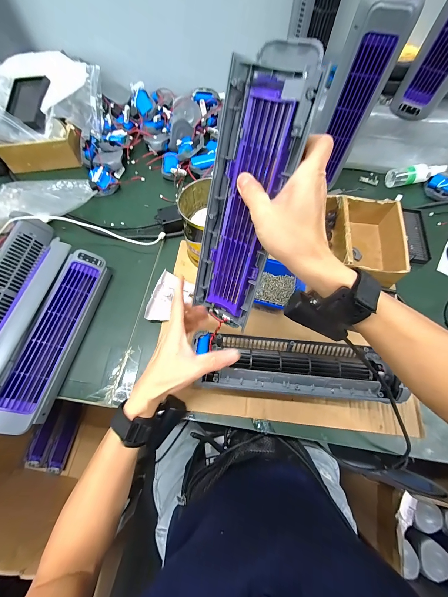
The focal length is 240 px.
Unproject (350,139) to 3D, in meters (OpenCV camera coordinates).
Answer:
(0.245, -0.310, 0.470)

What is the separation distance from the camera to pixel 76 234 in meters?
0.51

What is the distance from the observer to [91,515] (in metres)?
0.26

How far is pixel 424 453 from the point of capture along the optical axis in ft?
1.20

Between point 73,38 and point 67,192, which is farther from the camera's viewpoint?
point 73,38

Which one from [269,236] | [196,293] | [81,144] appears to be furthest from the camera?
[81,144]

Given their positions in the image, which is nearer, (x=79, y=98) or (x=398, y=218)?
(x=398, y=218)

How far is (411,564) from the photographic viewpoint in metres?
0.59

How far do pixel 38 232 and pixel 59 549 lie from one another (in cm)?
47.0

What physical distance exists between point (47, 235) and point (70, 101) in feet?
1.22

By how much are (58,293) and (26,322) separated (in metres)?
0.06

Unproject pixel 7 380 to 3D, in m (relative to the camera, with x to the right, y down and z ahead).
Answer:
(-0.307, 0.116, 0.342)

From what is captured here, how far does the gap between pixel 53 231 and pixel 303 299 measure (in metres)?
0.50

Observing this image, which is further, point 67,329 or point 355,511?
point 355,511

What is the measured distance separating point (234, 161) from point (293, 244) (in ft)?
0.38

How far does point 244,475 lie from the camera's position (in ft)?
1.21

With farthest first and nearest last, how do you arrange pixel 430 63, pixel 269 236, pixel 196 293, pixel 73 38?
pixel 73 38 > pixel 430 63 > pixel 196 293 > pixel 269 236

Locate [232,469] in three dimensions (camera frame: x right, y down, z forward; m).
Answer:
(0.014, 0.272, 0.384)

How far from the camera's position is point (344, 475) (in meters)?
0.66

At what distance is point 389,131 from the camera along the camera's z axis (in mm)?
546

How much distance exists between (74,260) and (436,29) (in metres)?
0.74

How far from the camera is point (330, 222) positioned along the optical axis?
0.52m

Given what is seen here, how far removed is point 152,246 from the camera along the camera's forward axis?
50.5 centimetres
